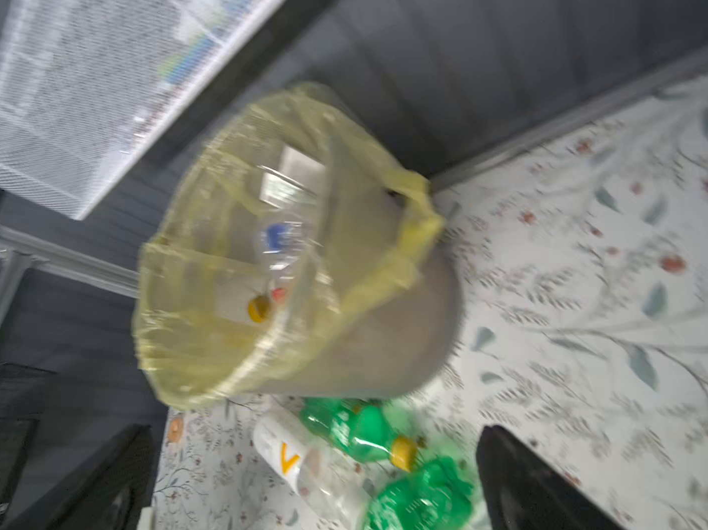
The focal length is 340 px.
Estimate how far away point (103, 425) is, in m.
0.74
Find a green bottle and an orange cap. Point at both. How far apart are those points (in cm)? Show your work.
Green bottle: at (348, 422), depth ≈ 39.5 cm
Orange cap: at (404, 447), depth ≈ 36.0 cm
Difference across the image ≈ 5.8 cm
Depth difference = 39.5 - 36.0 = 3.5 cm
Total distance = √(difference across the image² + depth difference²) = √(5.8² + 3.5²) = 6.8 cm
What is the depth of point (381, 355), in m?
0.32
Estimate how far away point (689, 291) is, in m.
0.29
